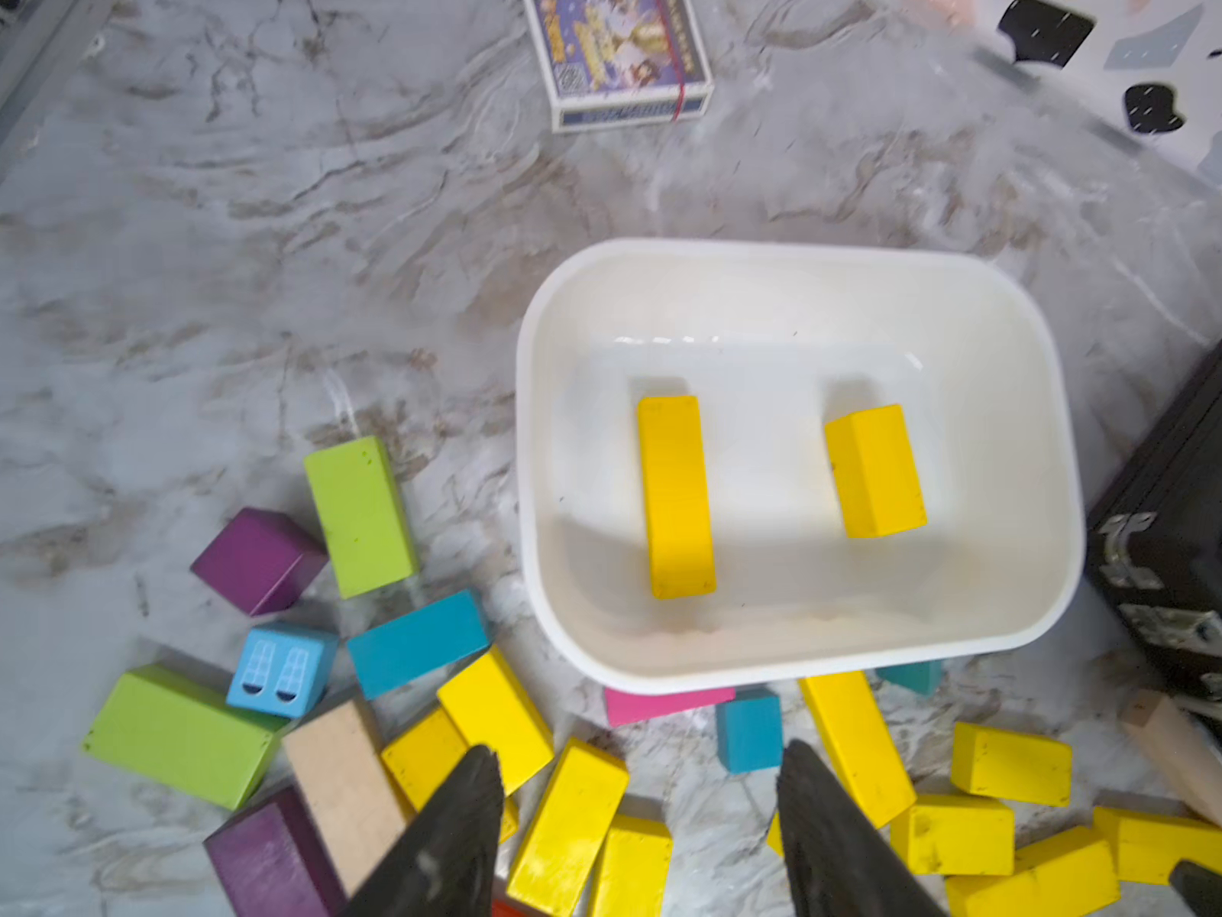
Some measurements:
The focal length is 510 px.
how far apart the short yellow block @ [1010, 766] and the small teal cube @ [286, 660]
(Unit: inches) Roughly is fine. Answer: 13 inches
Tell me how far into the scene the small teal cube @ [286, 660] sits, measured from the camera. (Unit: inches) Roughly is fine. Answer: 8 inches
